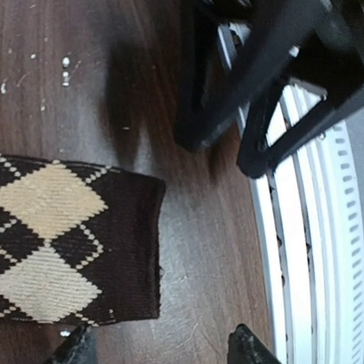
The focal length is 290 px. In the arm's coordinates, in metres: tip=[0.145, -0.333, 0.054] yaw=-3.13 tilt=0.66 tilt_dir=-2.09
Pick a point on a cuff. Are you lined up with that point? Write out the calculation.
Cuff: at (126, 240)
Where the gripper would land if lowered straight down: (128, 306)
Error right in the picture ≈ -0.002 m
Error up in the picture ≈ 0.034 m
Picture right, in the arm's axes = (cos(yaw), sin(yaw)) = (cos(-3.13), sin(-3.13)) = (-1.000, -0.012)
Picture up, in the arm's axes = (-sin(yaw), cos(yaw)) = (0.012, -1.000)
Move = error right * picture right + error up * picture up = -0.002 * (-1.000, -0.012) + 0.034 * (0.012, -1.000) = (0.002, -0.034) m
Goal = tip + move = (0.145, -0.333) + (0.002, -0.034) = (0.147, -0.367) m
Length of the move = sqrt(0.002^2 + (-0.034)^2) = 0.034 m
Lined up (within 0.02 m)? 0.034 >= 0.02, so no
